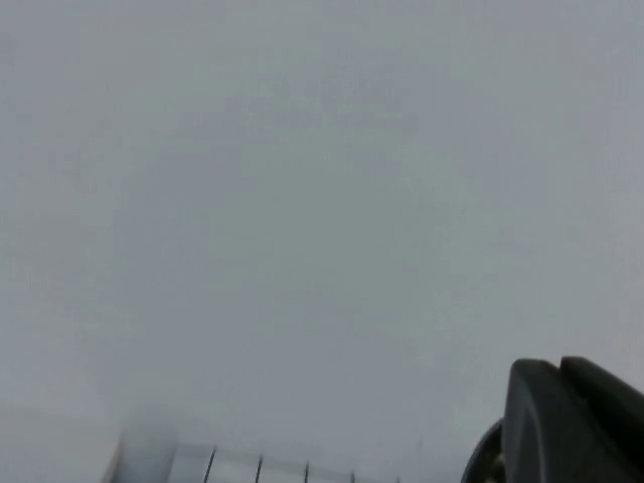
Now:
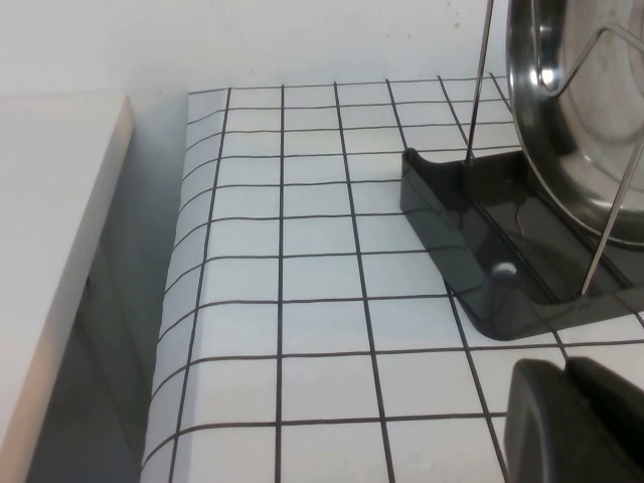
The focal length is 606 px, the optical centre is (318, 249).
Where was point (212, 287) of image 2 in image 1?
out of view
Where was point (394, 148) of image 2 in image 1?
out of view
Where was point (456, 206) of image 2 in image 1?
out of view
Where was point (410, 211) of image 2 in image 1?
out of view
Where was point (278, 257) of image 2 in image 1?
out of view
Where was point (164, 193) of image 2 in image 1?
out of view
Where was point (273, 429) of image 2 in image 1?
out of view
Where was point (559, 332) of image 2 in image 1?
out of view
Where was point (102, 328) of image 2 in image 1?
out of view
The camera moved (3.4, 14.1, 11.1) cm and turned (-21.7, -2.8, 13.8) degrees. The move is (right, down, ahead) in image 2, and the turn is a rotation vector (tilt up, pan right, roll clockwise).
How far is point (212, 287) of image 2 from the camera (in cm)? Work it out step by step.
In image 1: out of view, so can't triangulate
Estimated depth ≈ 40.7 cm
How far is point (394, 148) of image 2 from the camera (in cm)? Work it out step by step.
In image 1: out of view, so can't triangulate
Estimated depth ≈ 53.6 cm
